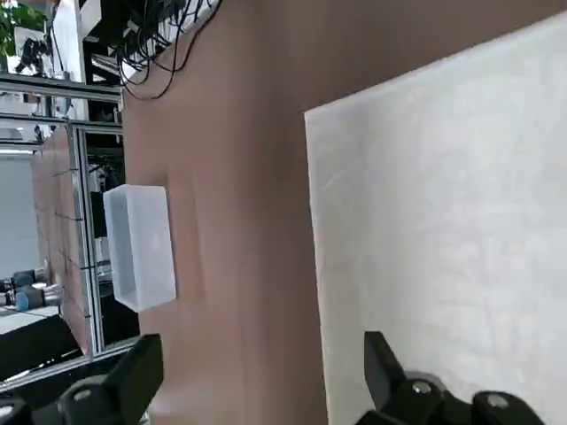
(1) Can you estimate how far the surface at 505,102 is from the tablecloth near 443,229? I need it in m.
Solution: 0.13 metres
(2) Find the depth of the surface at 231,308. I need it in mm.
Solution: 676 millimetres
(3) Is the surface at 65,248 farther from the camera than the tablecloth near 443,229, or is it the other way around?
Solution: the surface at 65,248
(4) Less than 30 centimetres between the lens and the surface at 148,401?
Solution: yep
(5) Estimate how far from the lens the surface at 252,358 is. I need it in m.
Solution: 0.63 metres
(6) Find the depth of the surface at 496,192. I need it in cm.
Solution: 30 centimetres
